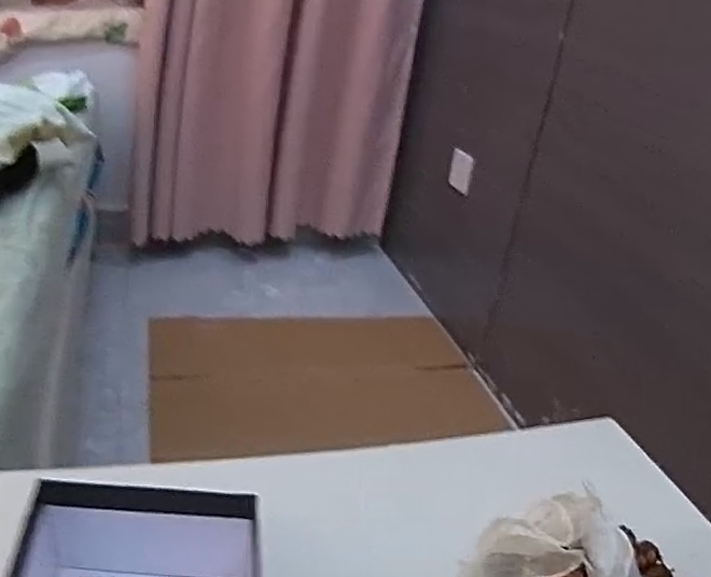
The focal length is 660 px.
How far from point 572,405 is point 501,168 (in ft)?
1.709

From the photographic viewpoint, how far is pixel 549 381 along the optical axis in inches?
45.45

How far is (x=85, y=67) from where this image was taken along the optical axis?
1.538 meters

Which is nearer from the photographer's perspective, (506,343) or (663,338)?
(663,338)

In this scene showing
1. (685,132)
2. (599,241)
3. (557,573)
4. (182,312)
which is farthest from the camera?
(182,312)

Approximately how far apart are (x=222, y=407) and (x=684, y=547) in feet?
3.083

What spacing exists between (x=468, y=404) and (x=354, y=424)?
24.9cm

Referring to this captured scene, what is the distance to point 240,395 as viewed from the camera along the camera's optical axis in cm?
122.0

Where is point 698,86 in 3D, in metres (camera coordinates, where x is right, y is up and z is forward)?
(0.475, 0.306, 0.827)

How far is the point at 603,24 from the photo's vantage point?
1.025 meters

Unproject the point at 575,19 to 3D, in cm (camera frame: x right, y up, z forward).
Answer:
(38.6, 50.5, 109.9)

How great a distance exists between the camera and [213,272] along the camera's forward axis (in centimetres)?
170.1

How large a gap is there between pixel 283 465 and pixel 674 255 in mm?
706

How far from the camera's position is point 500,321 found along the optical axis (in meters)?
1.330

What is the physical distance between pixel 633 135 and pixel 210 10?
1.025m

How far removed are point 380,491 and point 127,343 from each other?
3.513ft

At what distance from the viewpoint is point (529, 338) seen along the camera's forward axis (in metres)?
1.222

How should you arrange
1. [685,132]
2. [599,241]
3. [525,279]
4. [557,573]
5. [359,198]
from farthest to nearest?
[359,198] > [525,279] > [599,241] > [685,132] > [557,573]

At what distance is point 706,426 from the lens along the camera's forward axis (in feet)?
2.597

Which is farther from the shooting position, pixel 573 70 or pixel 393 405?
pixel 393 405

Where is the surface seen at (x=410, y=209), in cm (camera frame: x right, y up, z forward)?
(14.7, 21.5, 178.3)

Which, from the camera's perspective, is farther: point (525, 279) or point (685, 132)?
point (525, 279)

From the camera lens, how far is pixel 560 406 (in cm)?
111.8
